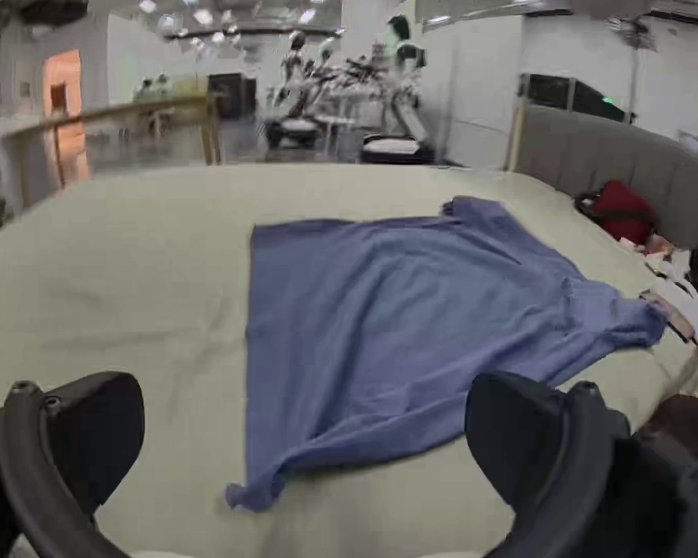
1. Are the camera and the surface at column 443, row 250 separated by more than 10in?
Yes.
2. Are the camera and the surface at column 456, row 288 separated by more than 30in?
No.
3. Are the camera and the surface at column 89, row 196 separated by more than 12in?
Yes.
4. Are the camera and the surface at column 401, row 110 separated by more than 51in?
Yes.
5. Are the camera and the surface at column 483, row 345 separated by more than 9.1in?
Yes.
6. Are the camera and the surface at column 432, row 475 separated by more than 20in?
No.
